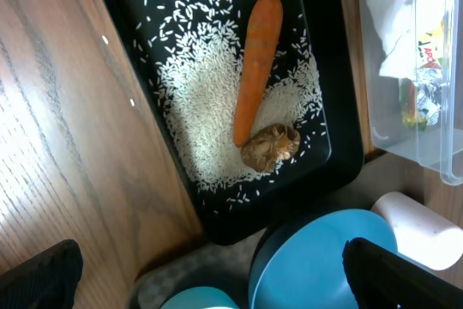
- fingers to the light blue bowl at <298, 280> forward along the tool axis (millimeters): 191
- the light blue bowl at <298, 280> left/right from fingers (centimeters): right: 11.4
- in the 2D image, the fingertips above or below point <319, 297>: above
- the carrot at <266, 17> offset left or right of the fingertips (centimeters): right: 4.4
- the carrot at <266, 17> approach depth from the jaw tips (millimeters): 190
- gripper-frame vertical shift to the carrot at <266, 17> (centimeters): up: 7.4
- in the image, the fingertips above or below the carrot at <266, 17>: below
